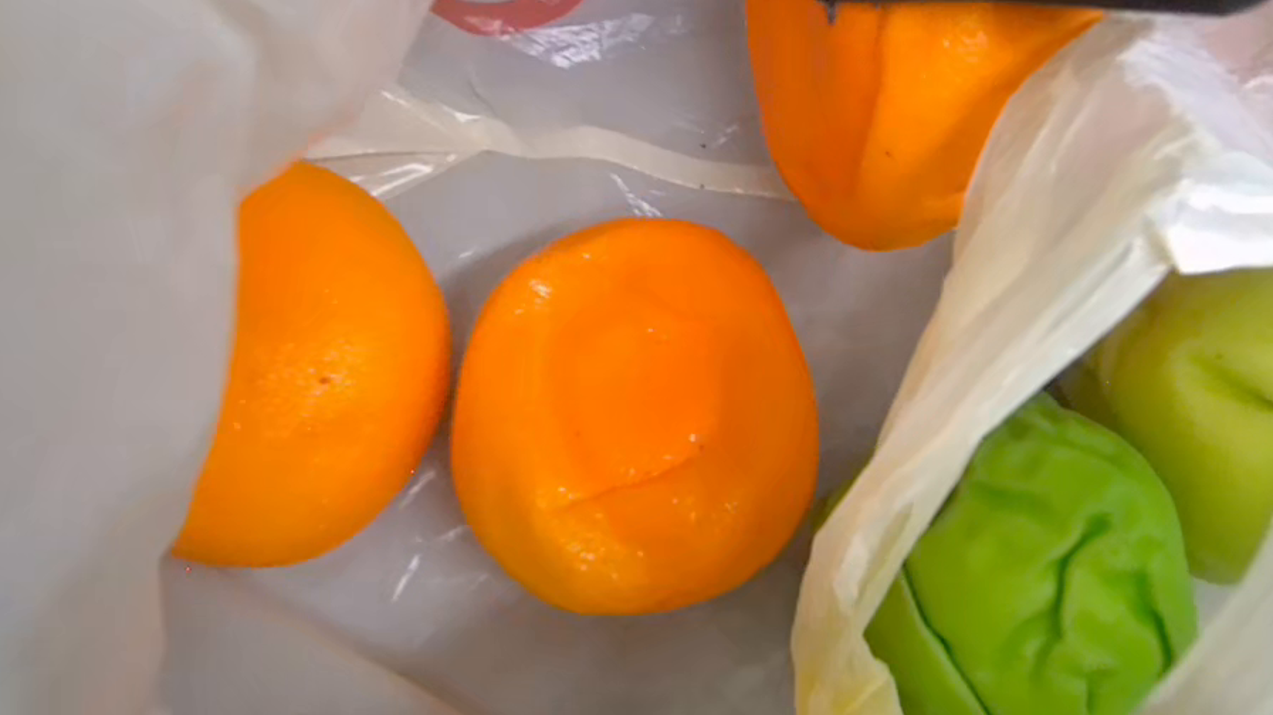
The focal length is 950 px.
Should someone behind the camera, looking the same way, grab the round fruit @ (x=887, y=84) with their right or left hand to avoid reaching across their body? right
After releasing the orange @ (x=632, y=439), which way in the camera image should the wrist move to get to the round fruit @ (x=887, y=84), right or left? right
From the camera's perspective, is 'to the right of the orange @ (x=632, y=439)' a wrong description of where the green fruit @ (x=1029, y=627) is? no
